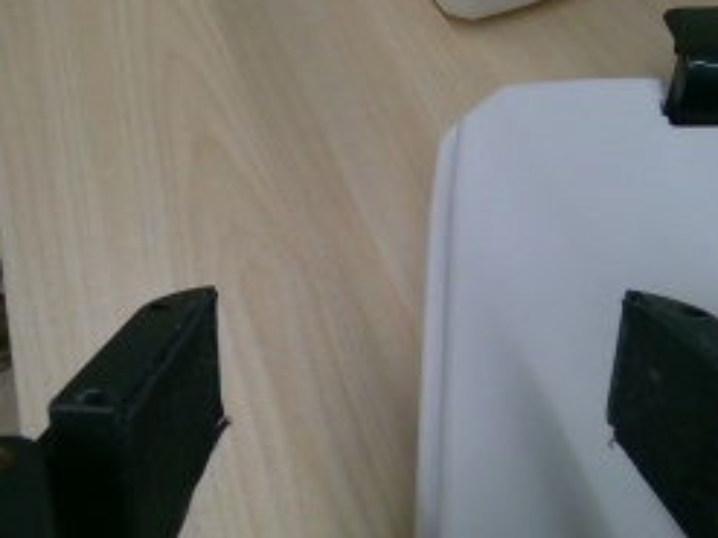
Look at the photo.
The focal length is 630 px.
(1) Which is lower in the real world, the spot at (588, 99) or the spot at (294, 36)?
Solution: the spot at (294, 36)
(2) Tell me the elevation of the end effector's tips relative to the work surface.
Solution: approximately 5.8 centimeters
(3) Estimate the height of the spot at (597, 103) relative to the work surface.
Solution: approximately 3.0 centimeters
